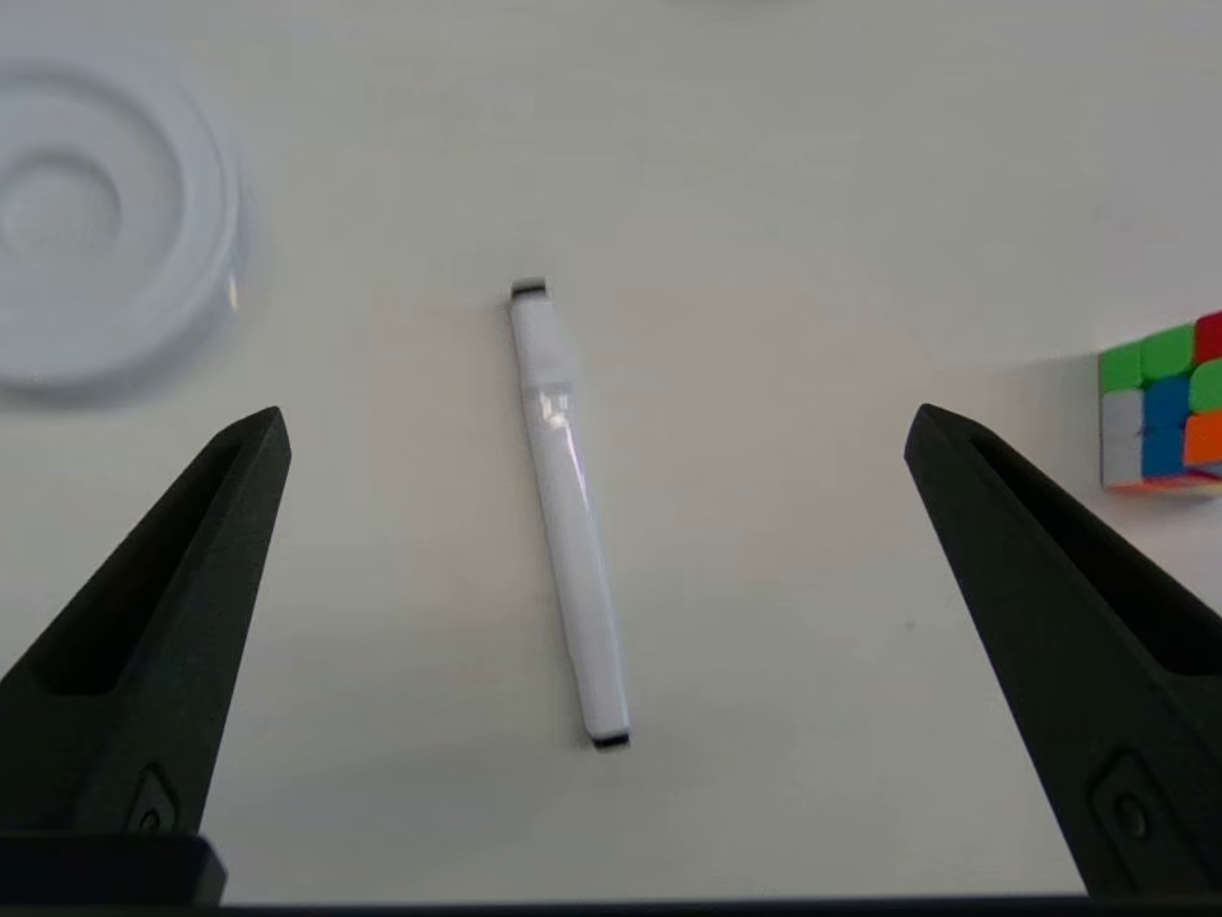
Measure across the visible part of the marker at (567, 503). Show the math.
Physical size ≈ 15.6 cm
Edges: (535, 279), (603, 747)
Size in the image = √((603 - 535)² + (747 - 279)²) = 473 px
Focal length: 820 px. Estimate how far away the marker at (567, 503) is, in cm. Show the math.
Distance = focal length · physical size / size in the image = 820 · 15.6 / 473 = 27.0 cm
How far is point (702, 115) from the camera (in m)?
0.309
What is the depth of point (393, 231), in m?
0.282
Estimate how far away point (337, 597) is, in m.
0.262
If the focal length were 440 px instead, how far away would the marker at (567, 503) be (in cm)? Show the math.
Distance = focal length · physical size / size in the image = 440 · 15.6 / 473 = 14.5 cm
